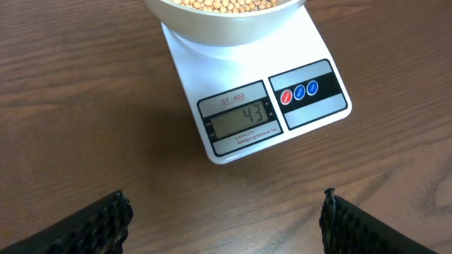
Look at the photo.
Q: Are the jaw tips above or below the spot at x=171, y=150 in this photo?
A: In the photo, the jaw tips are below the spot at x=171, y=150.
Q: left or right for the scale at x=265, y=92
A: Going by the photo, right.
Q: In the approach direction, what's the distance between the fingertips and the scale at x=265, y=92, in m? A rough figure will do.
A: 0.14 meters in the pointing direction.
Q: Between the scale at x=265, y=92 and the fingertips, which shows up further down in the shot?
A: The fingertips are further down in the shot.
